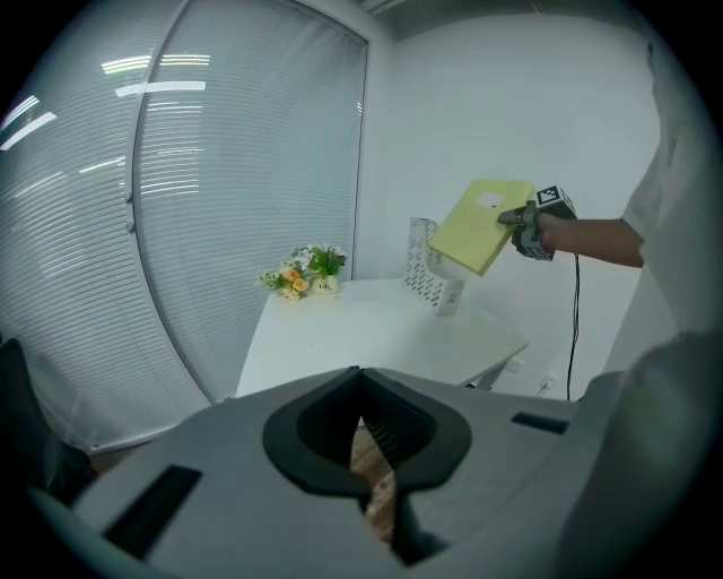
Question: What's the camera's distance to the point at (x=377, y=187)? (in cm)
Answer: Approx. 104.5 cm

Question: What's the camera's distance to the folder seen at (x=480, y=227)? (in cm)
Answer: Approx. 42.1 cm

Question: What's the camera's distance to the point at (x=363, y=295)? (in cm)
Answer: Approx. 66.0 cm

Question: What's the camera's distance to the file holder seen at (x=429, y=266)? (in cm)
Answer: Approx. 61.3 cm

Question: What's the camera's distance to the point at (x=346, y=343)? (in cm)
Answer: Approx. 41.4 cm

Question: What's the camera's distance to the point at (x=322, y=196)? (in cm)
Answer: Approx. 83.9 cm

